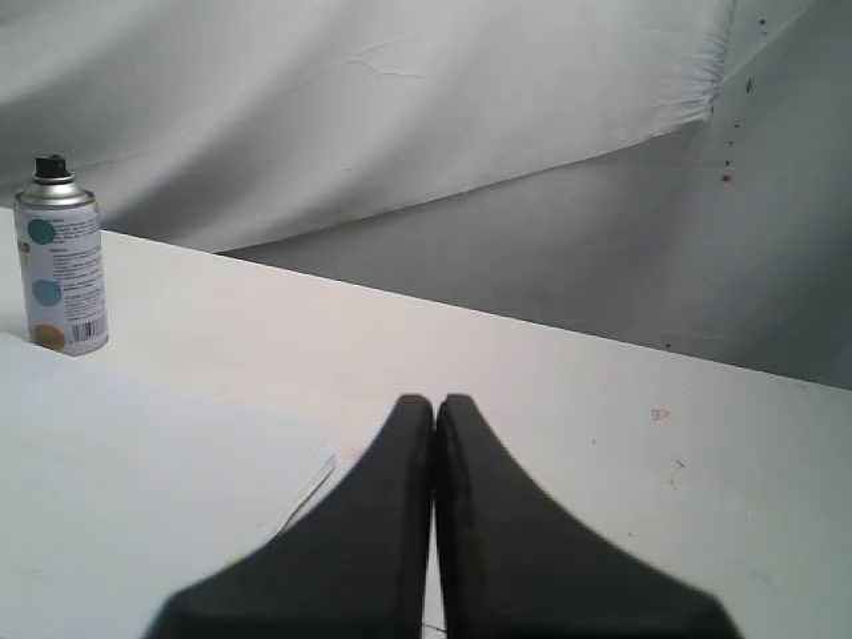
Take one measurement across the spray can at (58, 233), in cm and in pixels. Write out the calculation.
Physical span ≈ 17.1 cm
Endpoints: (50, 158), (72, 355)
Span in the image = √((72 - 50)² + (355 - 158)²) = 198 px
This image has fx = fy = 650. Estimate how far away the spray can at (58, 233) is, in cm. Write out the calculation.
Depth = focal length · physical span / span in the image = 650 · 17.1 / 198 = 56.1 cm
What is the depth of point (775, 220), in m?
0.864
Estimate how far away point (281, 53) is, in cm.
92.9
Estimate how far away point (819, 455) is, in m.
0.550
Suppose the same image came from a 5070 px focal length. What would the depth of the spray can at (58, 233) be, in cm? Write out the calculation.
Depth = focal length · physical span / span in the image = 5070 · 17.1 / 198 = 437.9 cm
